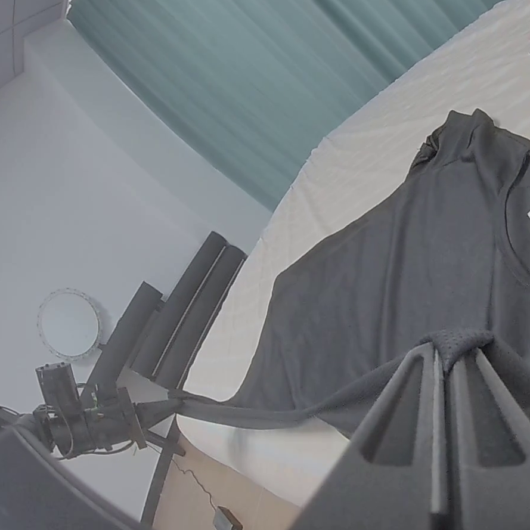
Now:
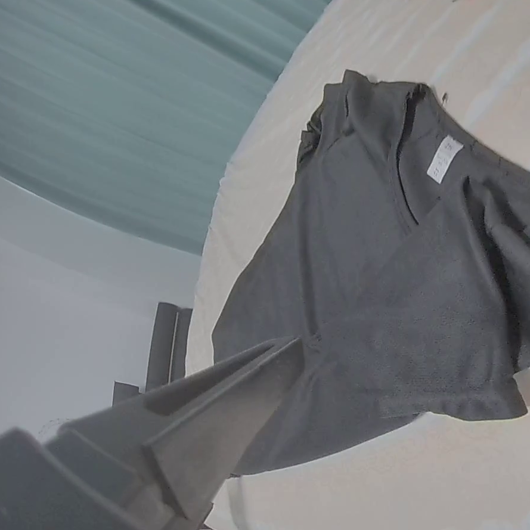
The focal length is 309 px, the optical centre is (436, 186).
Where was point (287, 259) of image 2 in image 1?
[380, 240]
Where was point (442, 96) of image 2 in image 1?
out of view
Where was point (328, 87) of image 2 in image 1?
[453, 114]
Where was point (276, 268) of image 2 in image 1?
[367, 244]
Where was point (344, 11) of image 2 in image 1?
[476, 47]
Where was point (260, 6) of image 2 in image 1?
[396, 12]
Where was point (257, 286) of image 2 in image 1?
[342, 252]
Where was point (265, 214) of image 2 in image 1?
[362, 196]
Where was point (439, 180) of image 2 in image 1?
out of view
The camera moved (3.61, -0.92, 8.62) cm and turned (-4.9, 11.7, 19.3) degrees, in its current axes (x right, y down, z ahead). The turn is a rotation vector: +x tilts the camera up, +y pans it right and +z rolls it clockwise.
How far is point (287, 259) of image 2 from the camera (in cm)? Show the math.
Same point in image 1: (380, 240)
Lens distortion: too large to triangulate
Depth: about 35.6 cm
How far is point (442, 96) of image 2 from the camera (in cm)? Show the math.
Same point in image 1: out of view, so can't triangulate
Depth: about 25.8 cm
